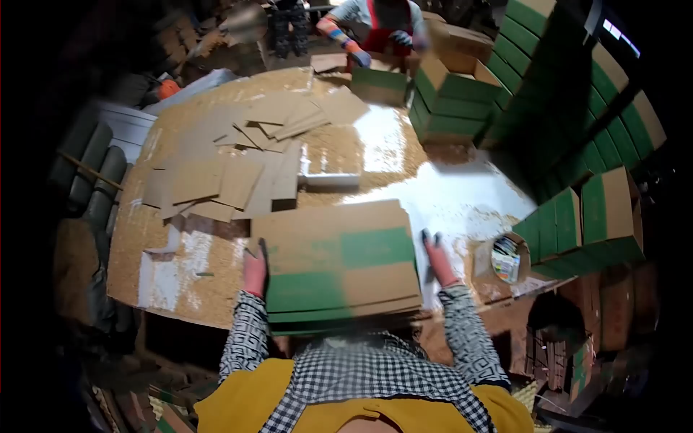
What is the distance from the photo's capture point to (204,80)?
1.48m

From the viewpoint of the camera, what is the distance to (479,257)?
635 mm

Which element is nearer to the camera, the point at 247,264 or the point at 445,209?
the point at 247,264

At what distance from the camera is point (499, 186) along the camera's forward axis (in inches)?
31.00

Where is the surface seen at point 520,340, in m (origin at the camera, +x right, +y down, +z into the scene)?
(1.274, 0.875, 1.087)

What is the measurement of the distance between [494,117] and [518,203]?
0.39 m

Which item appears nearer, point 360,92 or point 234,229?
point 234,229

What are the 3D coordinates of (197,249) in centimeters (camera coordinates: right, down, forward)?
(-57.1, 9.9, 68.9)

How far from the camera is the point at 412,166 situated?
2.590ft

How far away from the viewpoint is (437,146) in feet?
2.75

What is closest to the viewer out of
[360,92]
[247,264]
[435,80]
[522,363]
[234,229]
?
[247,264]

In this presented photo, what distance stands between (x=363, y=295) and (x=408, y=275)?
130 millimetres

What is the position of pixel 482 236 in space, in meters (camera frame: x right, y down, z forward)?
(0.496, 0.049, 0.715)

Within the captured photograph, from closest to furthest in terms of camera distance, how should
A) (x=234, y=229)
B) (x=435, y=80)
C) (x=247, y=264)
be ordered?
(x=247, y=264), (x=435, y=80), (x=234, y=229)

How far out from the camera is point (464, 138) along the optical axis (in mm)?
876

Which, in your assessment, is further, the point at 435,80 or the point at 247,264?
the point at 435,80

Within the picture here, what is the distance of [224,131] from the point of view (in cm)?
76.1

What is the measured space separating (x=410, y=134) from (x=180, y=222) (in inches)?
40.07

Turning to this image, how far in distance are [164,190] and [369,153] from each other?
0.85 metres

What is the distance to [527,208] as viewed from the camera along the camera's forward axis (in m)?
0.77

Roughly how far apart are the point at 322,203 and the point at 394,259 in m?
0.33

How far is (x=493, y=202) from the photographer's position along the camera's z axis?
76.2 centimetres

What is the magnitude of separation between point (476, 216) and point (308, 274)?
0.63 meters
